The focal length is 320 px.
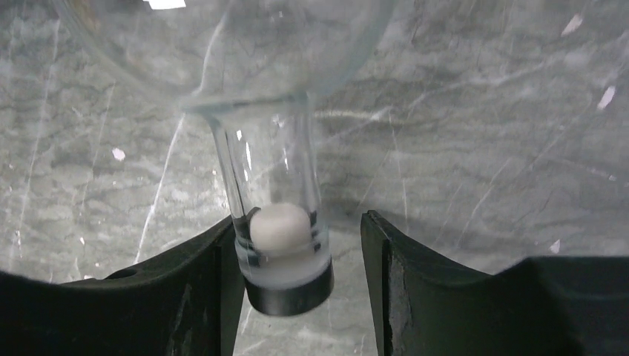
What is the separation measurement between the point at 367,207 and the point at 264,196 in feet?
0.167

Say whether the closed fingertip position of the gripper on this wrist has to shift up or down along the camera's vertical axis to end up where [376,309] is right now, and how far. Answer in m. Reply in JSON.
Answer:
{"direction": "down", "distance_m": 0.028}

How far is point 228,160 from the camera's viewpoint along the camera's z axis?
0.527 feet

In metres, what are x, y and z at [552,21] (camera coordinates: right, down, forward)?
(0.088, -0.059, 0.121)

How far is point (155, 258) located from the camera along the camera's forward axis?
8.9 centimetres

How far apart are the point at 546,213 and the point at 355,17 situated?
0.120 meters

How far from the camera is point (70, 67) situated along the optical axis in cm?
16.2

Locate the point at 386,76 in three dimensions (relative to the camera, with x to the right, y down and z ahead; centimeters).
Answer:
(2.8, -4.3, 13.7)

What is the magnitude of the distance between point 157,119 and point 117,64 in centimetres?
3.2

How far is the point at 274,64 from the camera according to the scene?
14.4 centimetres

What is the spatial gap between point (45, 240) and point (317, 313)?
0.587 ft

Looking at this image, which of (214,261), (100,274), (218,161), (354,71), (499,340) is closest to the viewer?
(499,340)

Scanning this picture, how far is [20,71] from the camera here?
0.551 feet

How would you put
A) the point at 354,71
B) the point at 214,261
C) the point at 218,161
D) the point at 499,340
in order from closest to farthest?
1. the point at 499,340
2. the point at 214,261
3. the point at 354,71
4. the point at 218,161

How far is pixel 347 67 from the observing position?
139 mm

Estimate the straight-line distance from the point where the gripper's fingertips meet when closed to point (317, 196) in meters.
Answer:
0.014

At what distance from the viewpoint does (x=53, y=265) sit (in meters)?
0.209

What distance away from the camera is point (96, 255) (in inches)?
7.85

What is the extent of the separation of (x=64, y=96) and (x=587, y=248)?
0.268 m

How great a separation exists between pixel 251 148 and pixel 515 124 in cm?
11.7

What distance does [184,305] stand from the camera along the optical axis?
0.244 ft

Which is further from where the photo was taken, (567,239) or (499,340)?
(567,239)

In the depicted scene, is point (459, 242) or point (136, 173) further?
point (136, 173)

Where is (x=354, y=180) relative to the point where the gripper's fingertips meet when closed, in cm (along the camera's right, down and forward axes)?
(2.2, -1.7, 0.5)

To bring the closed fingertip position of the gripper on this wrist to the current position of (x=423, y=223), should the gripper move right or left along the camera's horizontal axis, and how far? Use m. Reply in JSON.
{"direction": "right", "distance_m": 0.055}

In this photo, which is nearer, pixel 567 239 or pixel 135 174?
pixel 567 239

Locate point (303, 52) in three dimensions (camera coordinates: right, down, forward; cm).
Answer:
(-0.8, -5.4, 14.0)
